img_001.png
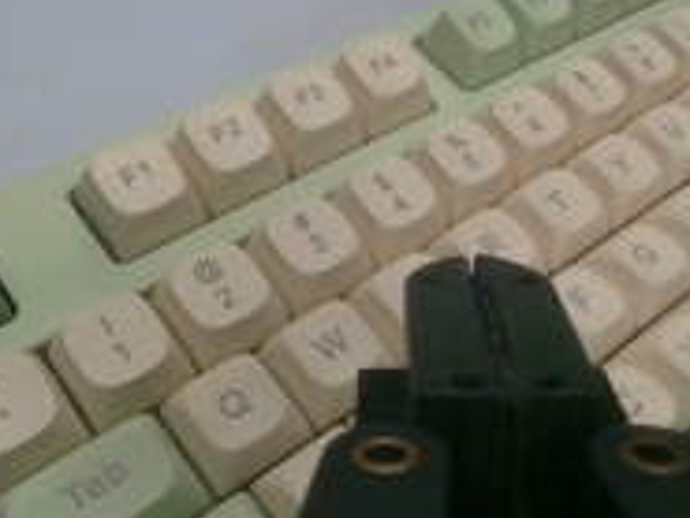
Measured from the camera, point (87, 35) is 23 centimetres away.
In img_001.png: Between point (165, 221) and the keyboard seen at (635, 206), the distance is 9 centimetres.
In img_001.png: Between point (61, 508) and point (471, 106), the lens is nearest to point (61, 508).
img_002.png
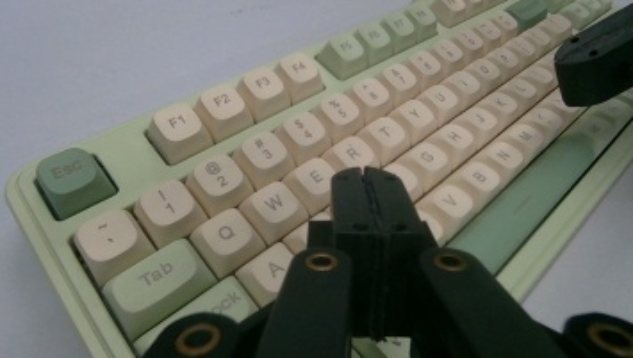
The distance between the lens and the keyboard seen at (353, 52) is 18 centimetres.
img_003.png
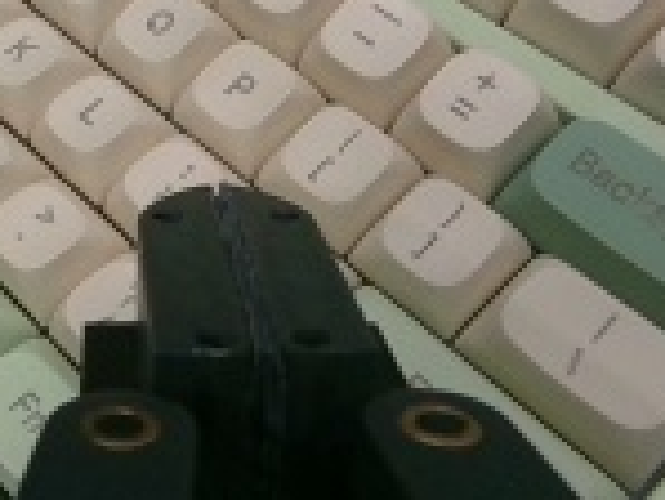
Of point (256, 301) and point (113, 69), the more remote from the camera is point (113, 69).
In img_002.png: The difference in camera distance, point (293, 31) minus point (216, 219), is 13 centimetres.
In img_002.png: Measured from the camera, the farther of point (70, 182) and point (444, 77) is point (444, 77).
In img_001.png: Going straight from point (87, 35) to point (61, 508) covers 16 centimetres.
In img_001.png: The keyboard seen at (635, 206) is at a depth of 17 centimetres.
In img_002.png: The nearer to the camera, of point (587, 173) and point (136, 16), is point (587, 173).
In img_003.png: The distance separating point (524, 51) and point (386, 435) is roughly 10 centimetres.
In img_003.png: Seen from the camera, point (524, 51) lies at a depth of 15 centimetres.
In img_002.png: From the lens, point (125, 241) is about 11 centimetres away.
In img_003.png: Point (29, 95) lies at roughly 15 centimetres from the camera.
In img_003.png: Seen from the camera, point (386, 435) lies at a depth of 7 centimetres.
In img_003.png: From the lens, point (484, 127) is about 14 centimetres away.
